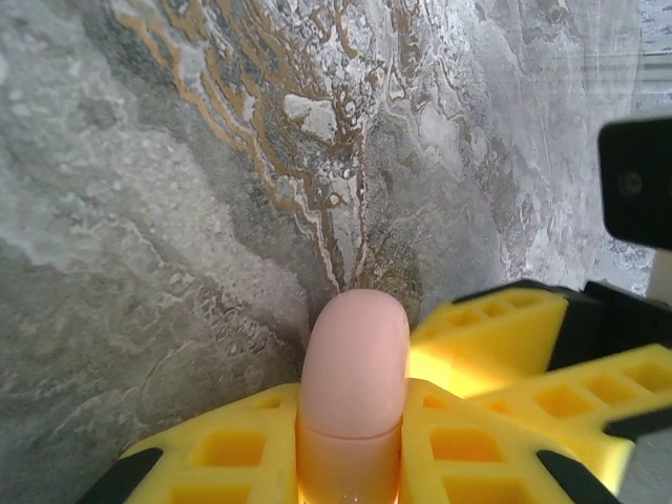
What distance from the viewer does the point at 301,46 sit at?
8.0cm

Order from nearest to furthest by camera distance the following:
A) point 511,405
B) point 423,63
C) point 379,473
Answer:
point 379,473 < point 511,405 < point 423,63

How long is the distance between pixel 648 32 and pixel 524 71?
47.8 cm

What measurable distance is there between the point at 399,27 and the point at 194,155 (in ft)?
0.22

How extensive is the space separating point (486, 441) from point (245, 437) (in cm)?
4.0

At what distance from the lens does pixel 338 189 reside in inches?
3.89

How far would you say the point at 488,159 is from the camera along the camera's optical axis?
0.558 ft

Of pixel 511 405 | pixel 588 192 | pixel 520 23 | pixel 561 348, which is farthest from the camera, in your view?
pixel 588 192

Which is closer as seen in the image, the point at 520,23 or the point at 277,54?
the point at 277,54

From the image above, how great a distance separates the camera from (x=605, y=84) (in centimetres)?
33.4

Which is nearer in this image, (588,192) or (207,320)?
(207,320)

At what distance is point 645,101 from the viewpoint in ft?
1.92

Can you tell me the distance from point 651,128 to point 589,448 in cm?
9.9

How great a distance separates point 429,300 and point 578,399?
67 mm

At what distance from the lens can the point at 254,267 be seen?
0.275 ft

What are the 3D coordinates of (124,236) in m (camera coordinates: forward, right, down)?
(0.062, -0.033, -0.002)

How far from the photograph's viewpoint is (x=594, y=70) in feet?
0.95

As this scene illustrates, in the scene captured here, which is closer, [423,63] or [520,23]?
[423,63]

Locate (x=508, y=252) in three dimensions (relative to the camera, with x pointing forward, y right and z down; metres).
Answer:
(0.223, 0.091, 0.000)

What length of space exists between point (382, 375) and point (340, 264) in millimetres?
39

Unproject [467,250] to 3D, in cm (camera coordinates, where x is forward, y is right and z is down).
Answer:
(17.5, 5.4, -0.1)

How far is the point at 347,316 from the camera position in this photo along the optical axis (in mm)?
81

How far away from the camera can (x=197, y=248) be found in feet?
0.24
